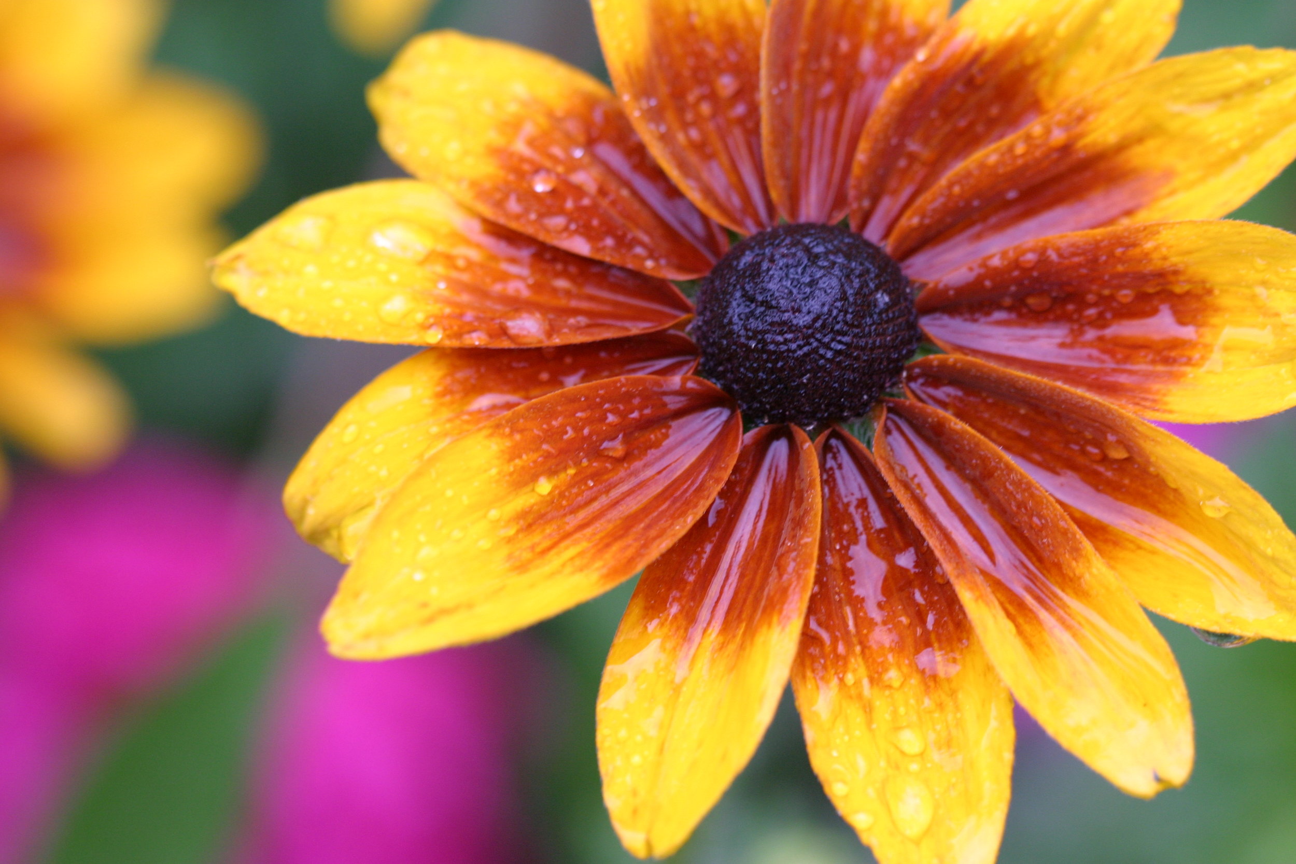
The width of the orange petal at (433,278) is 12 millimeters.
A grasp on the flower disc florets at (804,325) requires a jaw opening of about 18 millimeters.
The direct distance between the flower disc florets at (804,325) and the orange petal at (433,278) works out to 30 millimeters.
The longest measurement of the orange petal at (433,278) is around 38 millimeters.
